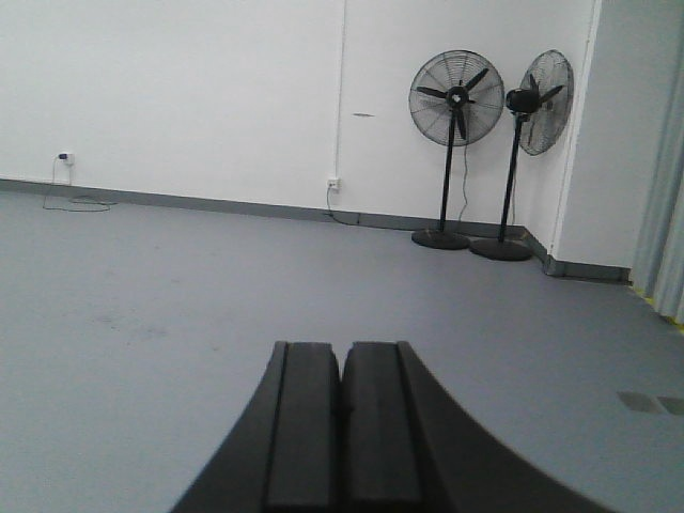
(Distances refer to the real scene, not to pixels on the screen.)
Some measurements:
The estimated distance from the spot at (332, 56) to the spot at (117, 310) is 2.2 meters.
The depth at the spot at (607, 141) is 2.8 meters.
The spot at (589, 317) has a depth from the camera of 2.5 meters.
The spot at (332, 56) lies at roughly 3.6 meters from the camera.
